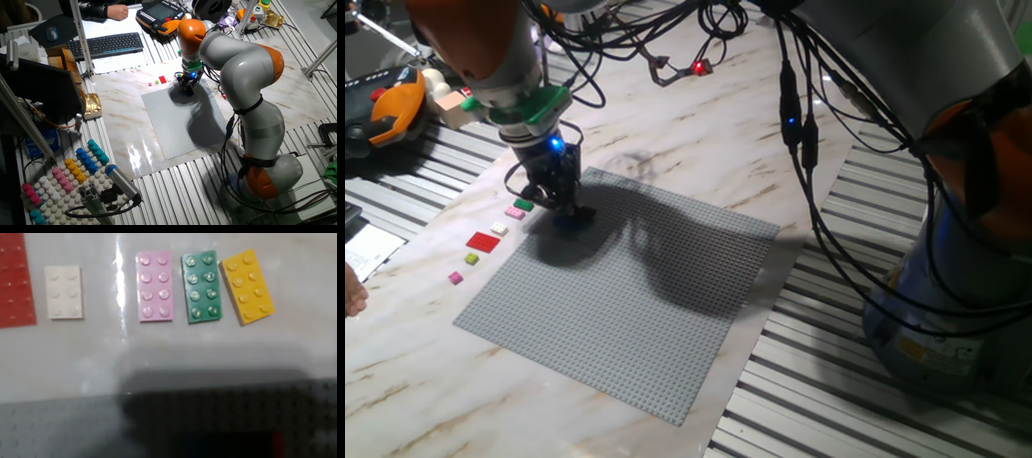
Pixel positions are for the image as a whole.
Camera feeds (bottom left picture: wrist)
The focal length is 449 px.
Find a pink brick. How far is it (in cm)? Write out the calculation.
Location: (155, 287)
Edge pixels: (153, 251), (156, 320)
Apparent span = sqrt((156 - 153)^2 + (320 - 251)^2) = 69 px
True span: about 3.2 cm
Depth = focal length * true span / apparent span = 449 * 3.2 / 69 = 20.8 cm
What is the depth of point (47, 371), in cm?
22.3
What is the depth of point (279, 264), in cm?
22.1
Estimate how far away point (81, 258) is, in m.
0.218
